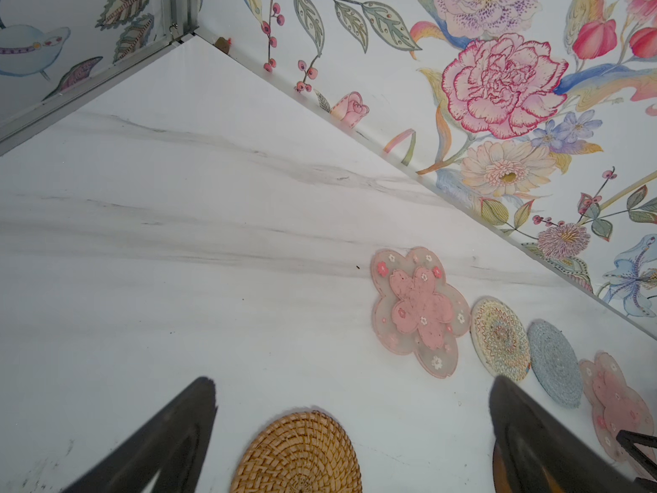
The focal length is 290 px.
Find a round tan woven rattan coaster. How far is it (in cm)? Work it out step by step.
Pixel: (299, 456)
Opposite edges: (245, 452), (354, 452)
Size in the image = 354 - 245 = 109 px
Actual size ~ 9.1 cm
Depth = focal length * actual size / size in the image = 290 * 9.1 / 109 = 24.2 cm
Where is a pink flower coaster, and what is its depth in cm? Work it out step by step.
Pixel: (420, 319)
Opposite edges: (419, 247), (422, 366)
Size in the image = sqrt((422 - 419)**2 + (366 - 247)**2) = 119 px
Actual size ~ 14.5 cm
Depth = focal length * actual size / size in the image = 290 * 14.5 / 119 = 35.3 cm
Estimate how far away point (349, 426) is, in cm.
26.2
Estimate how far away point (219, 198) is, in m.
0.307
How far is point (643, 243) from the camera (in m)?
0.499
